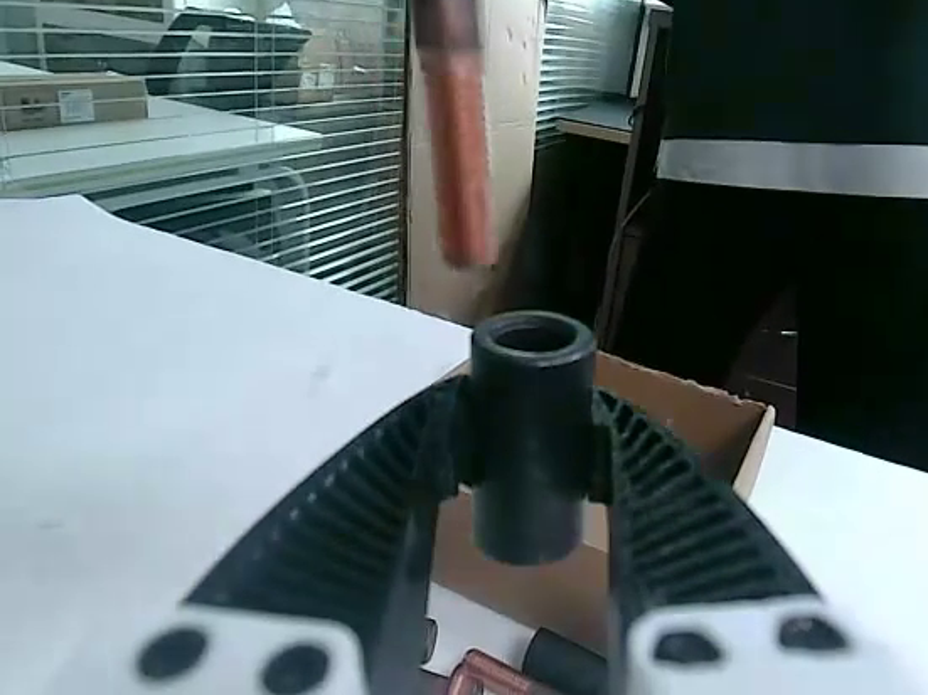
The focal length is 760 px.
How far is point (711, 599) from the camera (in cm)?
8.4
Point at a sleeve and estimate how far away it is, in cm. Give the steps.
Location: (534, 433)
Opposite edges: (528, 312), (528, 564)
Size in the image = 564 - 312 = 252 px
True size ≈ 4.5 cm
Distance = focal length * true size / size in the image = 760 * 4.5 / 252 = 13.6 cm
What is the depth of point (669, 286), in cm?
88.6
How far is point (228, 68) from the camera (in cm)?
92.9
